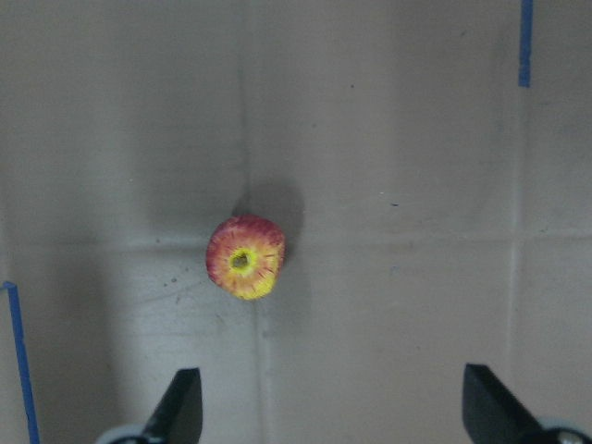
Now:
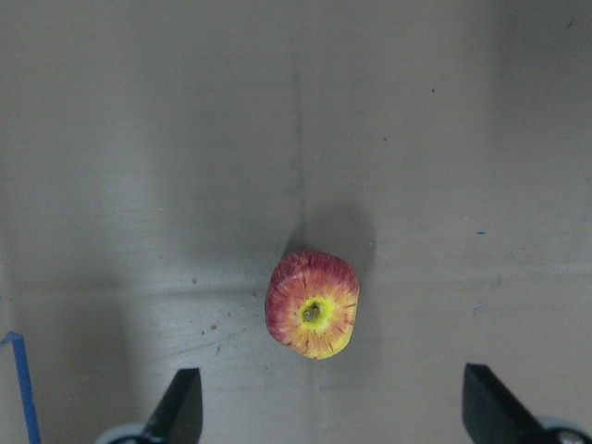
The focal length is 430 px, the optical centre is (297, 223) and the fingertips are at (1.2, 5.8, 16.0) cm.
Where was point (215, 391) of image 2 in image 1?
[175, 335]
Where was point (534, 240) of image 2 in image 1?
[439, 211]
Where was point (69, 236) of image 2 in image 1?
[57, 201]
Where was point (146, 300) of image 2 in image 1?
[118, 256]
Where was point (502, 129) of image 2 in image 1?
[410, 118]
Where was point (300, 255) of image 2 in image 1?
[236, 216]
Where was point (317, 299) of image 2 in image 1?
[244, 250]
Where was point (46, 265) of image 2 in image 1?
[38, 225]
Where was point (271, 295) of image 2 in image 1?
[209, 246]
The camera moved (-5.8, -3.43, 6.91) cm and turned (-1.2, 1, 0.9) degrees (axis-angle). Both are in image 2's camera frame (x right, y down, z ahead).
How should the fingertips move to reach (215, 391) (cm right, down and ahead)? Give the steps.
Same point in image 1: (175, 335)
Lens distortion: small
Without the rotation = (175, 335) rotated by (1.2, -1, -0.9) degrees = (169, 328)
Disparity in y = 328 - 391 = -63 px
Pixels from centre = 328 - 223 = 105 px
Depth = (focal length · move down - pixels from centre · move ahead) / disparity = (430 · (-3.43) - 105 · 6.91) / (-63) = (-1474.9 - 725.55) / (-63) = -2200.45 / (-63) = 34.9 cm
Right of the camera = (x - centre x) · depth / focal length = (215 - 297) · 34.9 / 430 = -6.7 cm
Down from the camera = (y - centre y) · depth / focal length = (391 - 223) · 34.9 / 430 = 13.6 cm
Offset = (right, down, depth) - fingertips = (-6.7, 13.6, 34.9) - (1.2, 5.8, 16.0) = (-7.9, 7.8, 18.9) cm
Between the fingers? no
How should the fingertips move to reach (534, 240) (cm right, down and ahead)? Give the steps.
Same point in image 1: (439, 211)
Lens distortion: small
Without the rotation = (439, 211) rotated by (1.2, -1, -0.9) degrees = (431, 200)
Disparity in x = 431 - 534 = -103 px
Pixels from centre = 431 - 297 = 134 px
Depth = (focal length · move right - pixels from centre · move ahead) / disparity = (430 · (-5.8) - 134 · 6.91) / (-103) = (-2494 - 925.94) / (-103) = -3419.94 / (-103) = 33.2 cm
Right of the camera = (x - centre x) · depth / focal length = (534 - 297) · 33.2 / 430 = 18.3 cm
Down from the camera = (y - centre y) · depth / focal length = (240 - 223) · 33.2 / 430 = 1.3 cm
Offset = (right, down, depth) - fingertips = (18.3, 1.3, 33.2) - (1.2, 5.8, 16.0) = (17.1, -4.5, 17.2) cm
Between the fingers? no
